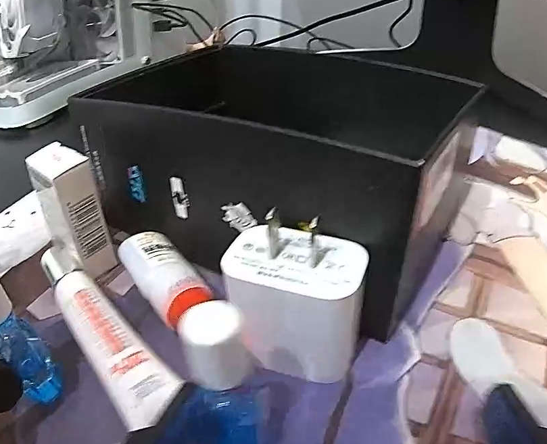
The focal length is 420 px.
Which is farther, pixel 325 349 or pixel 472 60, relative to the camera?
pixel 472 60

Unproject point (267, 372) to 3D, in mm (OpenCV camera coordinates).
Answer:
(-3, 52, 137)

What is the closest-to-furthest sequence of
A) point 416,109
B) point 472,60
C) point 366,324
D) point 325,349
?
point 325,349, point 366,324, point 416,109, point 472,60

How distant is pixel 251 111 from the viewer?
273mm

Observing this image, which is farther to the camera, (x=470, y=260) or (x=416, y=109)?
(x=416, y=109)

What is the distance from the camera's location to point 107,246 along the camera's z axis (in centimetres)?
18.2

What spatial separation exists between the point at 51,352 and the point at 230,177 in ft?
0.335

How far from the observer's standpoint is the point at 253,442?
0.101 meters

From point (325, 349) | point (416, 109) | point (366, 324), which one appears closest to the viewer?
point (325, 349)

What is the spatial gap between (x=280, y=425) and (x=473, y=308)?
0.094m

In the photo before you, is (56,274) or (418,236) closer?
(418,236)

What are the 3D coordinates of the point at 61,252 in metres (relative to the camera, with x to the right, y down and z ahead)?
(-0.103, 0.011, 0.181)

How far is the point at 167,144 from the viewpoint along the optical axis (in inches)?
6.22

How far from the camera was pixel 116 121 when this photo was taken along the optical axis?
0.170m

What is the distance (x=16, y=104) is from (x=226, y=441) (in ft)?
1.523

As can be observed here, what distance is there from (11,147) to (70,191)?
28.2cm

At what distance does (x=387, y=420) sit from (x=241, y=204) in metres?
0.090

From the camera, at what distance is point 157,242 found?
0.568 ft

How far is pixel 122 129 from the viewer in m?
0.170

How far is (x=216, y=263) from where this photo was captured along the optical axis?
17.9cm

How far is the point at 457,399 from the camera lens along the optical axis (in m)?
0.121

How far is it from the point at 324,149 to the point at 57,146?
0.132 meters

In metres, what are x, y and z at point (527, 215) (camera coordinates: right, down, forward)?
(0.148, -0.008, 0.213)
